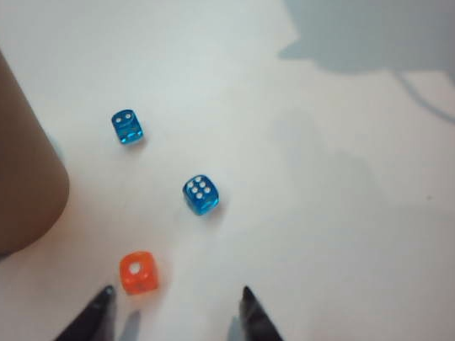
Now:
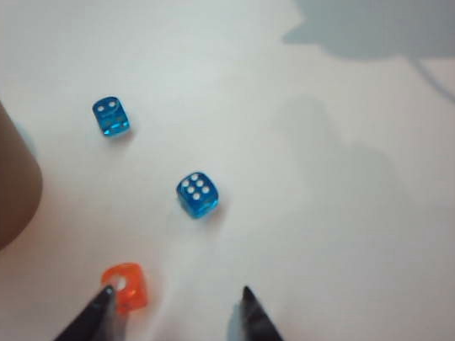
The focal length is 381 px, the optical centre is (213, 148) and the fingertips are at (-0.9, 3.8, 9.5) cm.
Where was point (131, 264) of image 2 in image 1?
[144, 252]
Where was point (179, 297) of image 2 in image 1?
[184, 284]
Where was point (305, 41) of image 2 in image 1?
[300, 57]
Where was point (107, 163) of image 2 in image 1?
[124, 167]
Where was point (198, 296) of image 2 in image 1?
[200, 281]
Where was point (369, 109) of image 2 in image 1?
[355, 119]
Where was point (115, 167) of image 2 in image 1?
[130, 171]
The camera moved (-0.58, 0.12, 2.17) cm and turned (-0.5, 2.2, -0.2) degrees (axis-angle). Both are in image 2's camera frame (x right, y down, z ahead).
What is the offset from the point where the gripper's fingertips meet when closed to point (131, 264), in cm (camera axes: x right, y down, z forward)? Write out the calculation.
In image 1: (144, 252)
Lens distortion: small
Corrected for the turn = (144, 252) rotated by (0.5, -2.2, 0.2) degrees = (129, 249)
Shift in y = 249 - 264 = -15 px
Pixels from centre = 249 - 148 = 101 px
Depth = (focal length × move down - pixels from centre × move ahead) / shift = (381 × 0.12 - 101 × 2.17) / (-15) = (45.72 - 219.17) / (-15) = -173.45 / (-15) = 11.6 cm
Right of the camera = (x - centre x) × depth / focal length = (131 - 213) × 11.6 / 381 = -2.5 cm
Down from the camera = (y - centre y) × depth / focal length = (264 - 148) × 11.6 / 381 = 3.5 cm
From the fingertips = (right, down, depth) - fingertips = (-2.5, 3.5, 11.6) - (-0.9, 3.8, 9.5) = (-1.6, -0.3, 2.1) cm
Would closing now pinch that exact spot? no
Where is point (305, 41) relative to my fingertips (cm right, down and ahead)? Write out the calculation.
In image 1: (300, 57)
Lens distortion: small
Corrected for the turn = (300, 57) rotated by (0.5, -2.2, 0.2) degrees = (285, 54)
Shift in x = 285 - 305 = -20 px
Pixels from centre = 285 - 213 = 72 px
Depth = (focal length × move right - pixels from centre × move ahead) / shift = (381 × (-0.58) - 72 × 2.17) / (-20) = (-220.98 - 156.24) / (-20) = -377.22 / (-20) = 18.9 cm
Right of the camera = (x - centre x) × depth / focal length = (305 - 213) × 18.9 / 381 = 4.6 cm
Down from the camera = (y - centre y) × depth / focal length = (41 - 148) × 18.9 / 381 = -5.3 cm
From the fingertips = (right, down, depth) - fingertips = (4.6, -5.3, 18.9) - (-0.9, 3.8, 9.5) = (5.5, -9.1, 9.4) cm
Would closing now pinch that exact spot? no
